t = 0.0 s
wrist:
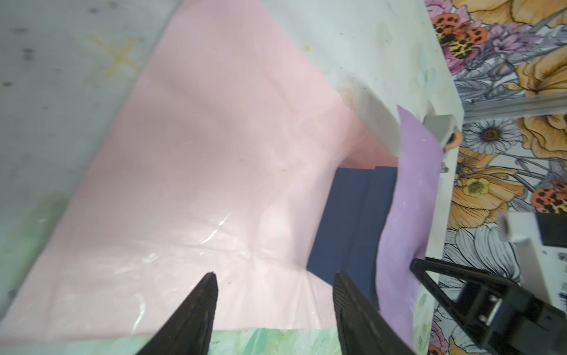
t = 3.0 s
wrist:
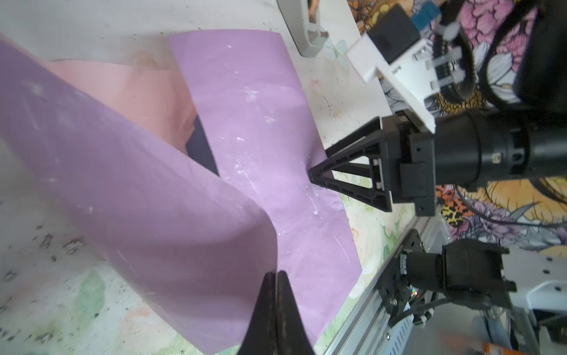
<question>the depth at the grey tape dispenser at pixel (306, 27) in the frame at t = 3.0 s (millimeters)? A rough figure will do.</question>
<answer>360 mm</answer>
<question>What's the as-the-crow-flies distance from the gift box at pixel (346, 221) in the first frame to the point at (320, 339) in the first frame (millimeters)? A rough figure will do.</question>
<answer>162 mm</answer>
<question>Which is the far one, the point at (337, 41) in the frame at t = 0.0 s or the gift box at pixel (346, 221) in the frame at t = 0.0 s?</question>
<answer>The point at (337, 41) in the frame at t = 0.0 s</answer>
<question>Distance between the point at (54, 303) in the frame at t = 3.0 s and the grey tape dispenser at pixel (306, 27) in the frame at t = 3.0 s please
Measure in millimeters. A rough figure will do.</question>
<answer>450 mm</answer>
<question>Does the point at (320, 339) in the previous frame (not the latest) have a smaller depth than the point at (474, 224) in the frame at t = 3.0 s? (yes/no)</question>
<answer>Yes</answer>
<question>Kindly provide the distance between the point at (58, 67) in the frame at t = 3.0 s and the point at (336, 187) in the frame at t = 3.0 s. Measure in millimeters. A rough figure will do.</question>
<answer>267 mm</answer>
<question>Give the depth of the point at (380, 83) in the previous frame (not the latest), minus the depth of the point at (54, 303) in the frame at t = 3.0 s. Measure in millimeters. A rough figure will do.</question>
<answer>179 mm</answer>
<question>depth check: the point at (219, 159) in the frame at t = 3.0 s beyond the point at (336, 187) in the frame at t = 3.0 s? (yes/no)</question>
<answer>No</answer>
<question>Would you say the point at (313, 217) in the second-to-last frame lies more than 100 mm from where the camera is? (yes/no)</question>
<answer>Yes</answer>
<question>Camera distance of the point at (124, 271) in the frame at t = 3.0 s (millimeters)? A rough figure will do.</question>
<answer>162 mm</answer>
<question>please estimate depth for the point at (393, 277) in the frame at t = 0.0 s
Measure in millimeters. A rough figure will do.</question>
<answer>205 mm</answer>
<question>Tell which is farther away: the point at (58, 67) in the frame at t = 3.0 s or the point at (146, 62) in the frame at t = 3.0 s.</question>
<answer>The point at (146, 62) in the frame at t = 3.0 s</answer>
